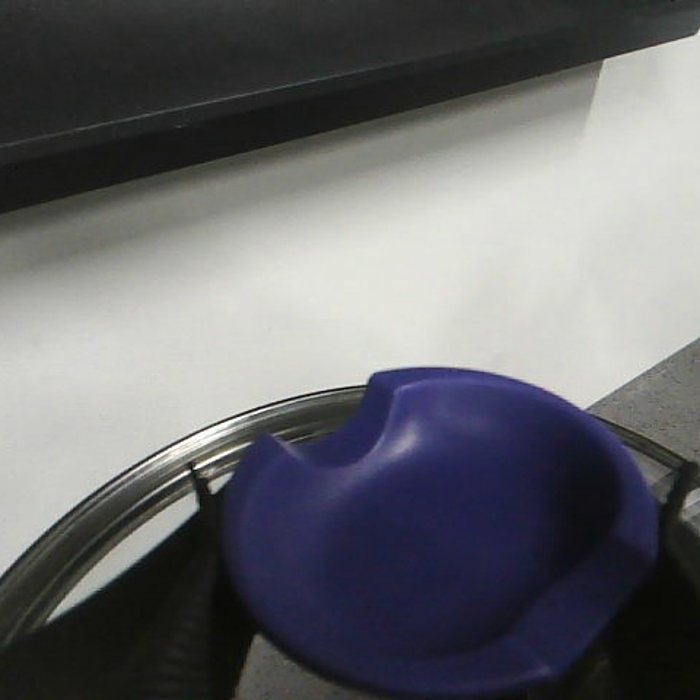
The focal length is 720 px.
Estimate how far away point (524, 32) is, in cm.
33.1
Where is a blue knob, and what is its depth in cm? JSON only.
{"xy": [442, 547], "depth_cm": 10.0}
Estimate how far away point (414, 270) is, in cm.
42.9
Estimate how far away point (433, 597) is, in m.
0.10
